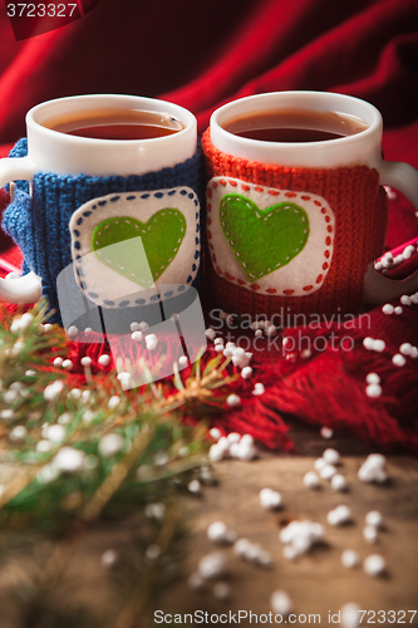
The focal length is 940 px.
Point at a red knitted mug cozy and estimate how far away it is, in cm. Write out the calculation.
Location: (290, 235)
Opposite edges: (207, 225), (383, 245)
Apparent span = sqrt((383 - 207)^2 + (245 - 225)^2) = 177 px
Real span ≈ 8.3 cm
Depth = focal length * real span / apparent span = 940 * 8.3 / 177 = 44.1 cm
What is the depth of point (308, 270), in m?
0.444
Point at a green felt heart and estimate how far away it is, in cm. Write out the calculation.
Location: (133, 254)
Opposite edges: (96, 254), (185, 234)
Apparent span = sqrt((185 - 96)^2 + (254 - 234)^2) = 91 px
Real span ≈ 4.2 cm
Depth = focal length * real span / apparent span = 940 * 4.2 / 91 = 43.4 cm
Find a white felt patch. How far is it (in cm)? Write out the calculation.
Location: (132, 243)
Opposite edges: (74, 270), (198, 220)
Apparent span = sqrt((198 - 74)^2 + (270 - 220)^2) = 134 px
Real span ≈ 6.2 cm
Depth = focal length * real span / apparent span = 940 * 6.2 / 134 = 43.5 cm
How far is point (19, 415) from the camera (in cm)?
38.1
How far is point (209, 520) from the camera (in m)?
0.358
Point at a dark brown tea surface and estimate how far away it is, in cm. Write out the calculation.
Location: (295, 126)
Opposite edges: (222, 126), (367, 126)
Apparent span = 367 - 222 = 145 px
Real span ≈ 7.2 cm
Depth = focal length * real span / apparent span = 940 * 7.2 / 145 = 46.7 cm
